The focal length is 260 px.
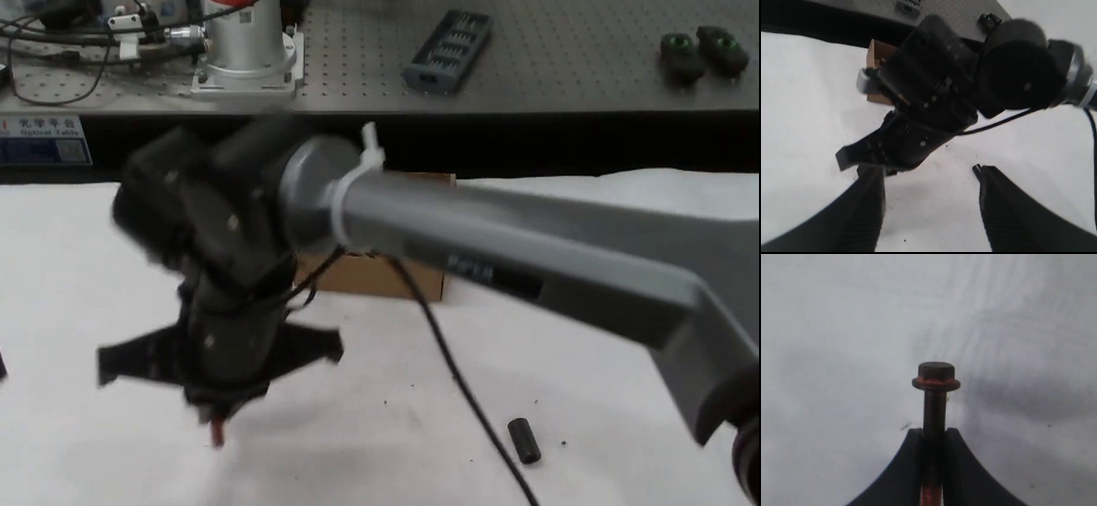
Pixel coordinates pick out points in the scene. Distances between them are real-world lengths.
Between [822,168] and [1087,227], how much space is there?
546 millimetres

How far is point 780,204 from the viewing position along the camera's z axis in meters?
0.34

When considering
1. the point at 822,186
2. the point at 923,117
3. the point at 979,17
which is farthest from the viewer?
the point at 979,17

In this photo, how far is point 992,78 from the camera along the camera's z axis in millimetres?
216

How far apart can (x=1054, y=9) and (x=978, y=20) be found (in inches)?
11.28

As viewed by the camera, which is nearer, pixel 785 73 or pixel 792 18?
pixel 785 73

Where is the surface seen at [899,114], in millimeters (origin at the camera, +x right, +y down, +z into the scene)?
(-31, -1, 266)

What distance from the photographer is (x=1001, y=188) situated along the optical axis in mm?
94

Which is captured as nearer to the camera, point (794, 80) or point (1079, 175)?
point (794, 80)

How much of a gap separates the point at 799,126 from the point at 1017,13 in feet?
3.29

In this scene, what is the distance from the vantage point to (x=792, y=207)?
346mm

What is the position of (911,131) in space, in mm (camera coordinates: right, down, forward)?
(-19, 17, 268)

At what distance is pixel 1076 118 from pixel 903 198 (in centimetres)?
72.0

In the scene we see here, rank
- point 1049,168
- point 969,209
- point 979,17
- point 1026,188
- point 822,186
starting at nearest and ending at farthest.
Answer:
point 822,186 → point 969,209 → point 1026,188 → point 1049,168 → point 979,17

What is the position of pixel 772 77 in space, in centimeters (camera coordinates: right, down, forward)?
(-28.1, -6.7, 46.9)

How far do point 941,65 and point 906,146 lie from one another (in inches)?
3.88

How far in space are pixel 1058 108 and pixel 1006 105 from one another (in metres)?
0.74

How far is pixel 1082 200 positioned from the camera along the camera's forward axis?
0.61m

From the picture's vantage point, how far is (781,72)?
0.48 metres

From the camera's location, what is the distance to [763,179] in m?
0.35

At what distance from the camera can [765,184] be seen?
351mm

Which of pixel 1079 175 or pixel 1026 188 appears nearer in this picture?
pixel 1026 188

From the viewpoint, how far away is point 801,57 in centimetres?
52.9
